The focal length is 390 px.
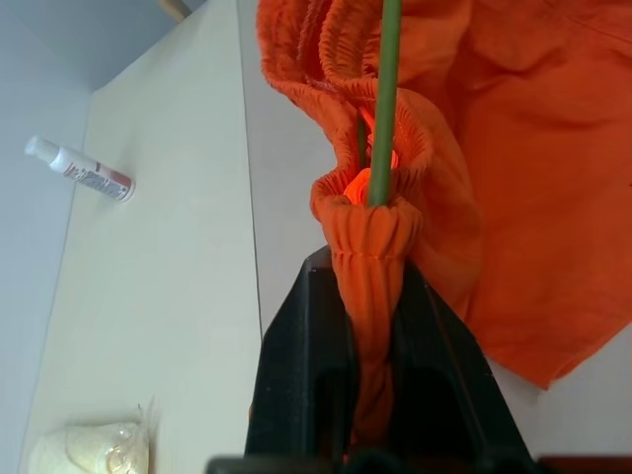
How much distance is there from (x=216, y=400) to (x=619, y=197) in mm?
353

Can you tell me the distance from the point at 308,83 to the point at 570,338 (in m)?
0.196

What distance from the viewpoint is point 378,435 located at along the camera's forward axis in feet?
0.216

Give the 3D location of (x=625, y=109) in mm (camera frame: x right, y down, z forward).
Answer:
(188, -78, 231)

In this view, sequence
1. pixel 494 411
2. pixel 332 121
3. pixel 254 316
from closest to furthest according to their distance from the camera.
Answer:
1. pixel 494 411
2. pixel 332 121
3. pixel 254 316

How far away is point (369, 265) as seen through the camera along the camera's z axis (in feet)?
0.209

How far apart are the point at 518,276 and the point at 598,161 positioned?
86mm

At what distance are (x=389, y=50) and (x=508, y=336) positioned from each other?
0.662 ft

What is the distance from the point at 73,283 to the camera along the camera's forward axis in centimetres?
61.0

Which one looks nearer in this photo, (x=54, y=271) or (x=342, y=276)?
(x=342, y=276)

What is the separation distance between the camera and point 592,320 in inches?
8.21

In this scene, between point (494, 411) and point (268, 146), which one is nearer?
point (494, 411)

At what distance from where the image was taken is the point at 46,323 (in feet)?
1.882

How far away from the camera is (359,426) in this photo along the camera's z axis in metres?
0.066

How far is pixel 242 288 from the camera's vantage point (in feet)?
1.314

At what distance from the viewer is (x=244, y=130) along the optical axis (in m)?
0.488

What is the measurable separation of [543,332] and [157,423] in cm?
36.8

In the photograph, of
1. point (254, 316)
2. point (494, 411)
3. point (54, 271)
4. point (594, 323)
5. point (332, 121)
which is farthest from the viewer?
point (54, 271)

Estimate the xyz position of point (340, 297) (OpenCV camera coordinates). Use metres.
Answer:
(0.004, 0.010, 0.065)

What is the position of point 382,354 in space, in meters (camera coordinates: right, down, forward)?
(0.011, 0.019, 0.064)

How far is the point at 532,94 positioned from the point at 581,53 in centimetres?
4.0

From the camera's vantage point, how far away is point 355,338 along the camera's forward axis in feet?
0.207

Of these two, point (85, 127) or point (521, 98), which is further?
point (85, 127)
